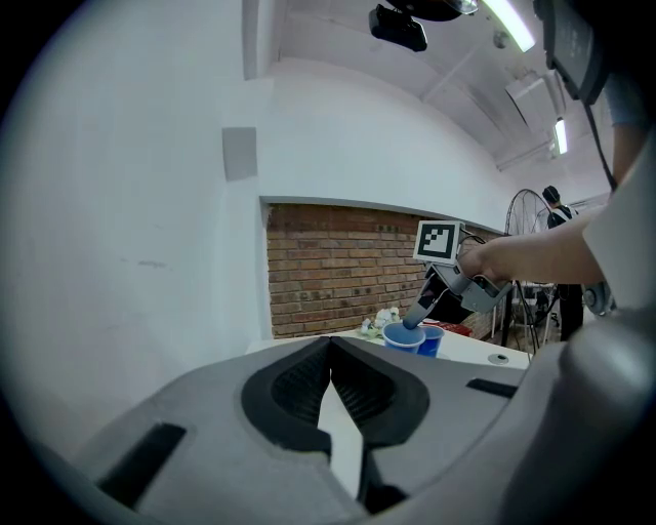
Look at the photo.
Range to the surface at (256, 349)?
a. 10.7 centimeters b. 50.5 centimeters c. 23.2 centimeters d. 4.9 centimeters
b. 50.5 centimeters
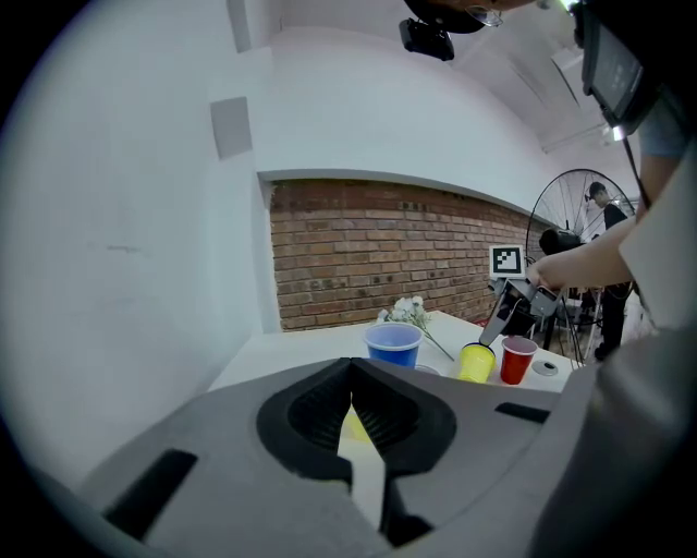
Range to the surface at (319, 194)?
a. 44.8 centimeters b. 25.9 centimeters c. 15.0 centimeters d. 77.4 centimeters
d. 77.4 centimeters
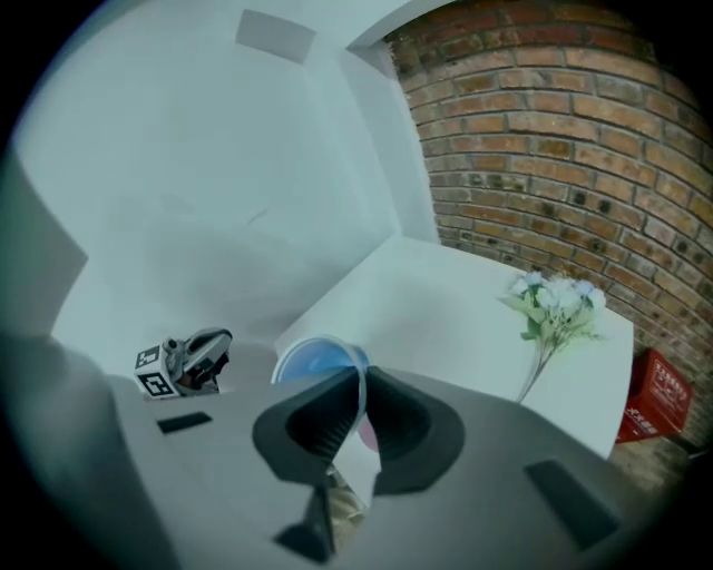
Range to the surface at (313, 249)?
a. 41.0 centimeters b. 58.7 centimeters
b. 58.7 centimeters
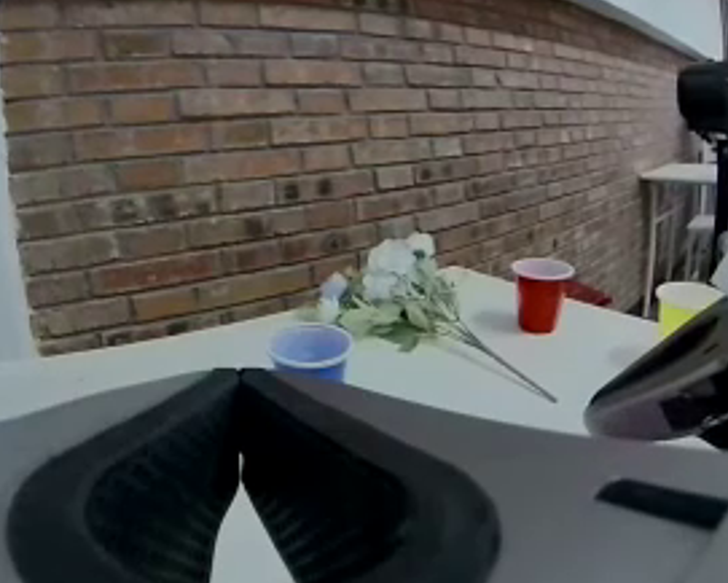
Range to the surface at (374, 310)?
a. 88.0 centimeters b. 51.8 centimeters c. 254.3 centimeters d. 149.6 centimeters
b. 51.8 centimeters
